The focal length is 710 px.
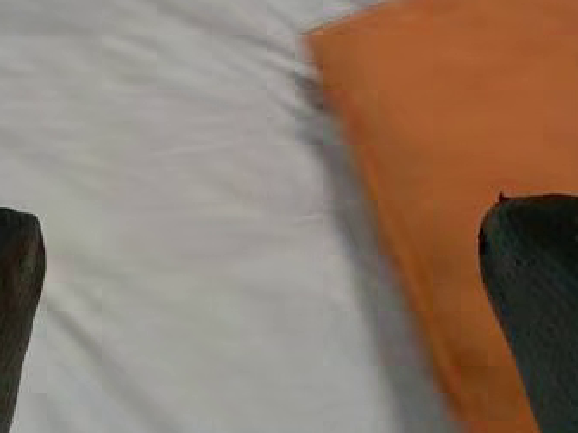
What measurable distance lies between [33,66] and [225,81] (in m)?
0.194

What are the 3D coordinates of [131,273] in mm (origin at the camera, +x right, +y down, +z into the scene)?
(-105, 38, 459)

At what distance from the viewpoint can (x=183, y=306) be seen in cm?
43.8

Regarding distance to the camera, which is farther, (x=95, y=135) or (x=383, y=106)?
(x=95, y=135)

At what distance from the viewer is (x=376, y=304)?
1.412 feet

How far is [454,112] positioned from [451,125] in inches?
0.42

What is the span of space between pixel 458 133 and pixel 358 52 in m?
0.129

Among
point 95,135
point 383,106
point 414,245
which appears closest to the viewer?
point 414,245

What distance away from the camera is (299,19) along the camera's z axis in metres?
0.662

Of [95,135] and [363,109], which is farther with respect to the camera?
[95,135]

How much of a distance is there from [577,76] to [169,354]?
28.8 cm

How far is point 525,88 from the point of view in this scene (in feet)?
1.351

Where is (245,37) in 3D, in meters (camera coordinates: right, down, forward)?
(-0.041, -0.169, 0.647)

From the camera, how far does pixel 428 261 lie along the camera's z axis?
353 mm

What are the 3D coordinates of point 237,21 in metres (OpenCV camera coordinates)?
(-0.050, -0.190, 0.667)

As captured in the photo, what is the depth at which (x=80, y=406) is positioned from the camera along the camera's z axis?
39.3 centimetres

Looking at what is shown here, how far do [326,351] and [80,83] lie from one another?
0.353 m

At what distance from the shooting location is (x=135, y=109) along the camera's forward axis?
58.2cm

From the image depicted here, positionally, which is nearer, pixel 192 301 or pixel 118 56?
pixel 192 301

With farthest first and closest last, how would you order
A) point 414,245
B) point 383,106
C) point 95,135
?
point 95,135 > point 383,106 > point 414,245

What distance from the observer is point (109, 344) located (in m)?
0.421

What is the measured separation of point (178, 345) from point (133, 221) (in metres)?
0.113

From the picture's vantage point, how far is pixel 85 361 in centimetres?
41.3
